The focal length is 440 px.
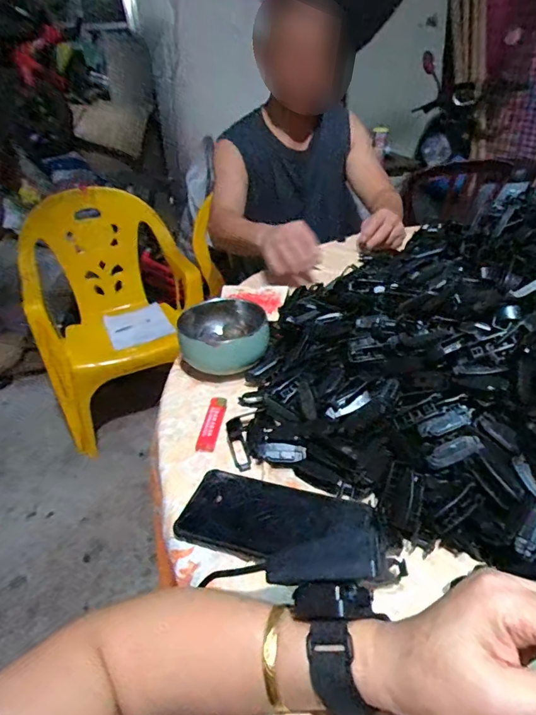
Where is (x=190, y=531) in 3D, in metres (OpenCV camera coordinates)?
(-0.069, 0.155, 0.392)

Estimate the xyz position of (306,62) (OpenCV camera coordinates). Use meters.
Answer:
(0.089, -0.686, 1.024)

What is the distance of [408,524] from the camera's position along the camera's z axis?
0.37m

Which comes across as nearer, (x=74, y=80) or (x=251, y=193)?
(x=251, y=193)

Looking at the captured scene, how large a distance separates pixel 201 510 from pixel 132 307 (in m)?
1.39

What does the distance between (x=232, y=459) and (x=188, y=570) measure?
12.3cm

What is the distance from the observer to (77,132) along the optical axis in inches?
78.57

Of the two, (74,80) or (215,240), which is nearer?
(215,240)

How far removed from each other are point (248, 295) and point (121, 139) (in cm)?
207.8

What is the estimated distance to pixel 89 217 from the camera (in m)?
1.62

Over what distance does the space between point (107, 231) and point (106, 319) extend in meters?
0.33

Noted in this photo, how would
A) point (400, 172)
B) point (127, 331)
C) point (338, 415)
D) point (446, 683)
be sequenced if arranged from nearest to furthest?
point (446, 683) < point (338, 415) < point (127, 331) < point (400, 172)

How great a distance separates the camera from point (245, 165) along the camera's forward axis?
3.570 ft

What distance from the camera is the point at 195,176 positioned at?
1968 mm

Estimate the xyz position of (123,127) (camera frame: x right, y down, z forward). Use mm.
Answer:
(-761, -1218, 2323)

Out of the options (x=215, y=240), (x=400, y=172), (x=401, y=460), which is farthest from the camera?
(x=400, y=172)

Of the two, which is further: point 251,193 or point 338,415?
point 251,193

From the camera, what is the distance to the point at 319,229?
49.00 inches

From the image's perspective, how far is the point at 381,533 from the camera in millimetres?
373

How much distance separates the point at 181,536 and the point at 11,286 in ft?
6.62

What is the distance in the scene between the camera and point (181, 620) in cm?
30.3

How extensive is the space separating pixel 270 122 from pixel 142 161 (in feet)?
5.29

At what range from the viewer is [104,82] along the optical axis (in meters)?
2.30
